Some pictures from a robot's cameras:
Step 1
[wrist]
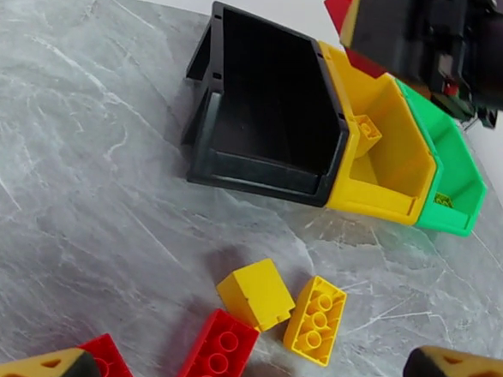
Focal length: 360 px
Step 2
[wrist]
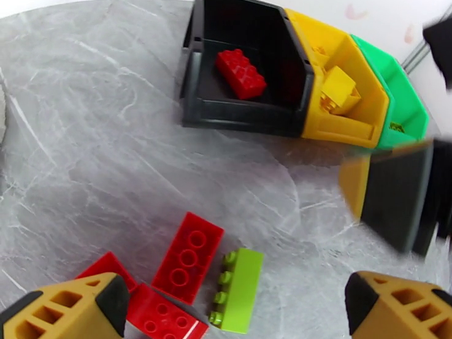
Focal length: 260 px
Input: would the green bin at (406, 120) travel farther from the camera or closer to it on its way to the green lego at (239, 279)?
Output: closer
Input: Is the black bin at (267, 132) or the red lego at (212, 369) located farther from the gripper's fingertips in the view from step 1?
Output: black bin
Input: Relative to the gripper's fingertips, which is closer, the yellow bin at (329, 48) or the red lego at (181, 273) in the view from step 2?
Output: red lego
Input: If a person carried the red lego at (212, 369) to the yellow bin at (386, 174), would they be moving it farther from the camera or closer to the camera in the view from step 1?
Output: farther
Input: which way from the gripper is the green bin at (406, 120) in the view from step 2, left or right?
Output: right
